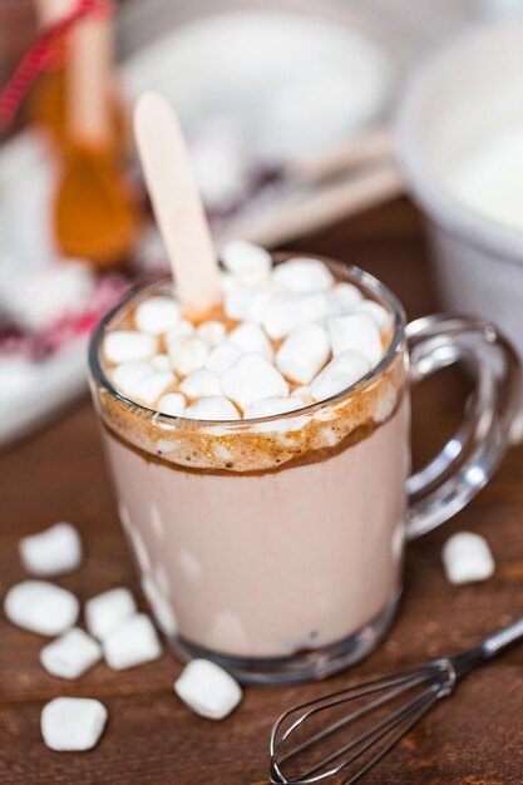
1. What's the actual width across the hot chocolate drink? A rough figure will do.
About 7 cm.
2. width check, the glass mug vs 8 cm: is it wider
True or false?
True.
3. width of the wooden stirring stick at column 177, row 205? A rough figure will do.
About 1 cm.
